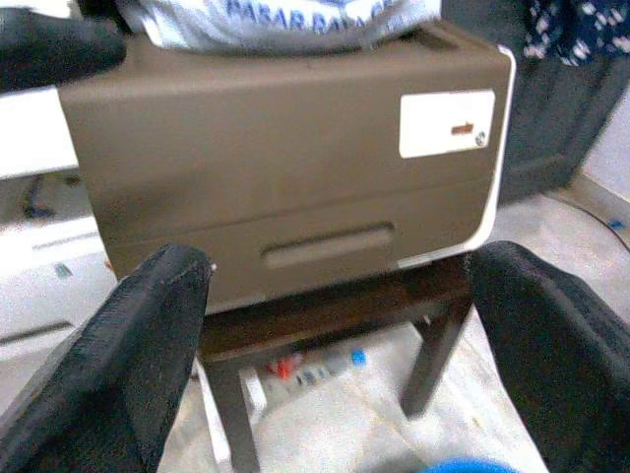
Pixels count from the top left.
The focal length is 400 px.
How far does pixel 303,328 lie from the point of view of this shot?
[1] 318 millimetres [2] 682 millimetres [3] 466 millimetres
[3] 466 millimetres
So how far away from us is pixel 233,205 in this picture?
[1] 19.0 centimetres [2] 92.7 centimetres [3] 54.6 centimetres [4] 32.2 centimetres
[4] 32.2 centimetres
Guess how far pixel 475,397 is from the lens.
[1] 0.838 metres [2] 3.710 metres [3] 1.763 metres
[1] 0.838 metres
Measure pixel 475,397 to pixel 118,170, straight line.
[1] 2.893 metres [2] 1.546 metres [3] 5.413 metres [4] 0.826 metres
[4] 0.826 metres
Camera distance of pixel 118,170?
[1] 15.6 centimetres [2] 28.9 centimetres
[2] 28.9 centimetres
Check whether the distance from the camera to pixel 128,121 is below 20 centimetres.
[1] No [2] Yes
[1] No
